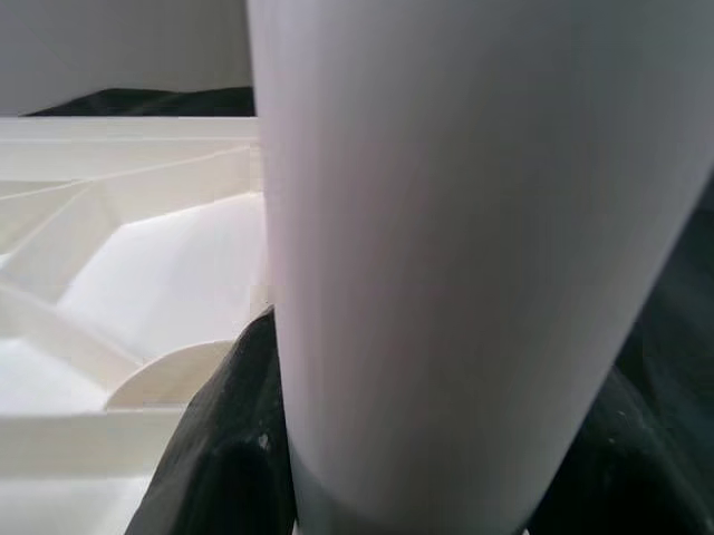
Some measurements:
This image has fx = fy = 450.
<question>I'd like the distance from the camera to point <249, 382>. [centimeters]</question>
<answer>6.1 centimeters.</answer>
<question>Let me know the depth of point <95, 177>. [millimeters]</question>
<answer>241 millimeters.</answer>
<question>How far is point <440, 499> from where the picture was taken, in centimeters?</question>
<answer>5.5 centimeters.</answer>
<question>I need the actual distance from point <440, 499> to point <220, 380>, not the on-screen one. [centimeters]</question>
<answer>3.3 centimeters.</answer>
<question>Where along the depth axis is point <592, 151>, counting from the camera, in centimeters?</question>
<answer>4.1 centimeters.</answer>
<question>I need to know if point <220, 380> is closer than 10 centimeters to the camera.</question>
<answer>Yes.</answer>
